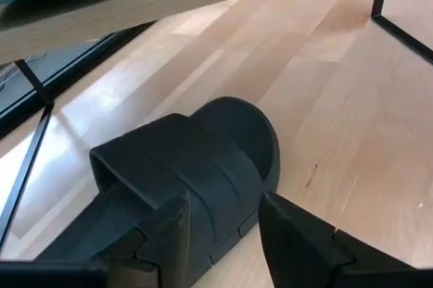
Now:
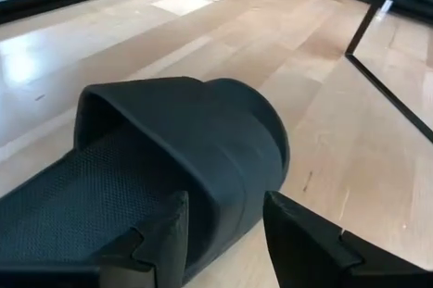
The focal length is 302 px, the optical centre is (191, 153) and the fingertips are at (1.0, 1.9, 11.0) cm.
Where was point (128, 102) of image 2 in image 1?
[115, 160]
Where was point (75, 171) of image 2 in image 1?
[102, 210]
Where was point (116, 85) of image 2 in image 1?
[109, 142]
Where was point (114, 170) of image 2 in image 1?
[130, 204]
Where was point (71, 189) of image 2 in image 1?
[102, 223]
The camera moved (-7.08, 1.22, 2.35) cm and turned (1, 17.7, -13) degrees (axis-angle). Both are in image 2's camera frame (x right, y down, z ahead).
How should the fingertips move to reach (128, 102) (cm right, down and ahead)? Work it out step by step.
Same point in image 1: (115, 160)
Lens distortion: small
Corrected for the turn = (115, 160) rotated by (-1, -17.7, 13) degrees = (4, 135)
Parallax in x = 4 - 128 = -124 px
Pixels from centre = 4 - 191 = -187 px
Depth = (focal length * move right - pixels from centre * move ahead) / parallax = (302 * (-7.08) - (-187) * 2.35) / (-124) = (-2138.16 - (-439.45)) / (-124) = -1698.71 / (-124) = 13.7 cm
Right of the camera = (x - centre x) * depth / focal length = (128 - 191) * 13.7 / 302 = -2.9 cm
Down from the camera = (y - centre y) * depth / focal length = (102 - 153) * 13.7 / 302 = -2.3 cm
From the fingertips = (right, down, depth) - fingertips = (-2.9, -2.3, 13.7) - (1.0, 1.9, 11.0) = (-3.9, -4.2, 2.7) cm
Would closing now pinch that exact spot? no
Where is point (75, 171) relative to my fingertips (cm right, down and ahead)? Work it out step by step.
Same point in image 1: (102, 210)
Lens distortion: small
Corrected for the turn = (102, 210) rotated by (-1, -17.7, 13) degrees = (-27, 188)
Parallax in x = -27 - 75 = -102 px
Pixels from centre = -27 - 191 = -218 px
Depth = (focal length * move right - pixels from centre * move ahead) / parallax = (302 * (-7.08) - (-218) * 2.35) / (-102) = (-2138.16 - (-512.3)) / (-102) = -1625.86 / (-102) = 15.9 cm
Right of the camera = (x - centre x) * depth / focal length = (75 - 191) * 15.9 / 302 = -6.1 cm
Down from the camera = (y - centre y) * depth / focal length = (171 - 153) * 15.9 / 302 = 0.9 cm
From the fingertips = (right, down, depth) - fingertips = (-6.1, 0.9, 15.9) - (1.0, 1.9, 11.0) = (-7.1, -1.0, 4.9) cm
Would closing now pinch that exact spot? no
